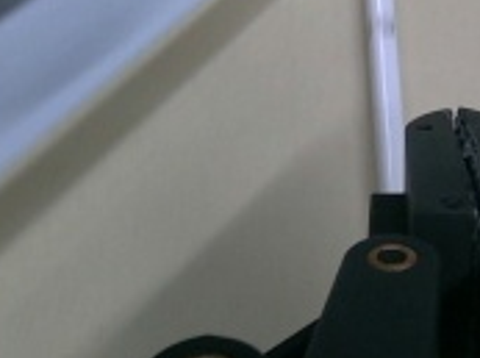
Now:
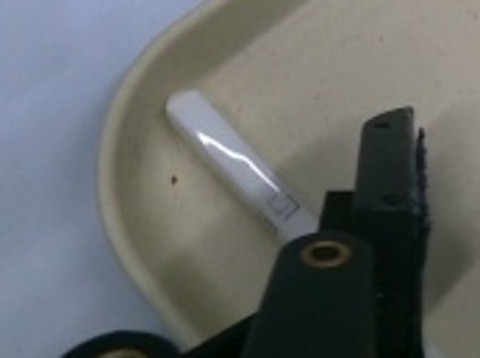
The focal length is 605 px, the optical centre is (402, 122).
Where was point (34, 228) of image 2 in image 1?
out of view
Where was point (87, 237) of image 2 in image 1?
out of view
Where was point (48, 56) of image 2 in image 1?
out of view
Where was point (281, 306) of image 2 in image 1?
on the gripper
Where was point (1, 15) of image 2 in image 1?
out of view
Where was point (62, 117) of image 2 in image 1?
out of view
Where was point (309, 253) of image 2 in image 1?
on the gripper
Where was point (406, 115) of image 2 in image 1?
on the gripper
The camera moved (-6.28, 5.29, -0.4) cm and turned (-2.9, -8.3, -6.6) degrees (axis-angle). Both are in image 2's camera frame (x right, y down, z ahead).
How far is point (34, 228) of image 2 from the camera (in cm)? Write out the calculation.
Same point in image 1: out of view, so can't triangulate
Depth ≈ 11.5 cm
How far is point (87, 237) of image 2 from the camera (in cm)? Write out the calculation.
Same point in image 1: out of view, so can't triangulate
Depth ≈ 11.6 cm
